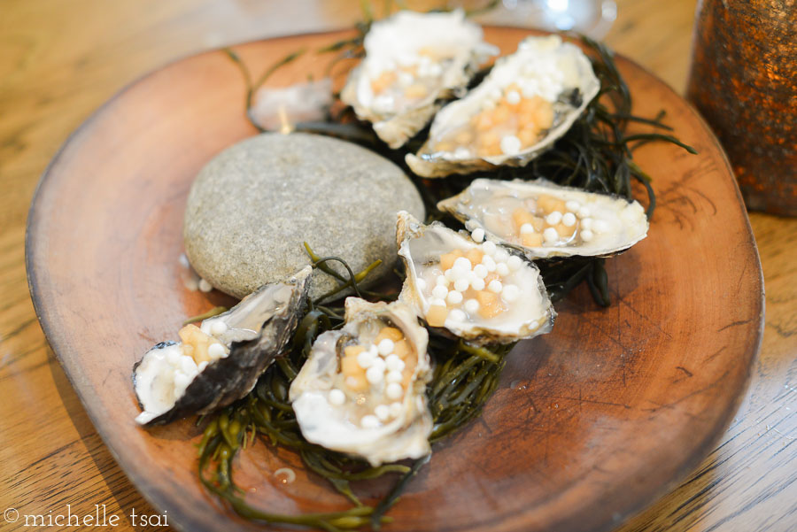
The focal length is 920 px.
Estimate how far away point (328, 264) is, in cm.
35.1
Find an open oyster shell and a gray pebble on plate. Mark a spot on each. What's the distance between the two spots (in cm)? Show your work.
Open oyster shell: at (547, 218), depth ~ 35.2 cm
Gray pebble on plate: at (293, 211), depth ~ 35.7 cm
Difference across the image ~ 9.8 cm
Depth difference = 35.7 - 35.2 = 0.5 cm
Total distance = sqrt(difference across the image**2 + depth difference**2) = sqrt(9.8**2 + 0.5**2) = 9.8 cm
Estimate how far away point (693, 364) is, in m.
0.310
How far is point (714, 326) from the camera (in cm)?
31.8
